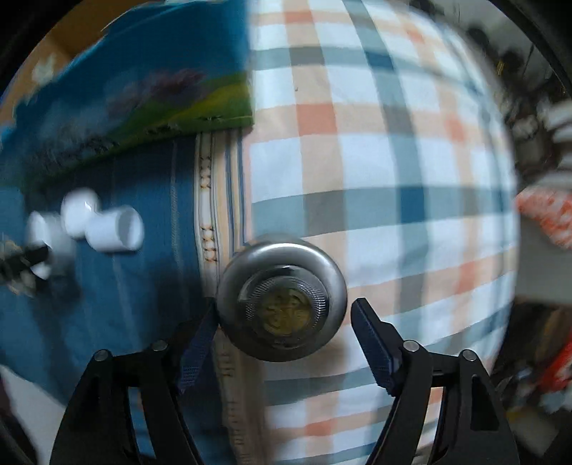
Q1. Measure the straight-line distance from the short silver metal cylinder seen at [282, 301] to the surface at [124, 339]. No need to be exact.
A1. Around 177 mm.

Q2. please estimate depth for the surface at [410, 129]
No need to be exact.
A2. Around 151 mm.

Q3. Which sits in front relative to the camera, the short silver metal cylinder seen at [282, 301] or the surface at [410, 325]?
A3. The short silver metal cylinder seen at [282, 301].

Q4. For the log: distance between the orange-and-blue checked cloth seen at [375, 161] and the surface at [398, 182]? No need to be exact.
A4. Around 26 mm.

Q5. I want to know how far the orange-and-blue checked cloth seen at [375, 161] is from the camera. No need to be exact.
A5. Around 153 mm.

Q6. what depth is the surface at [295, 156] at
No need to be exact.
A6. Around 152 mm.

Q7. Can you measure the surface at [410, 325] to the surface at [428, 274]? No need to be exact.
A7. Around 47 mm.

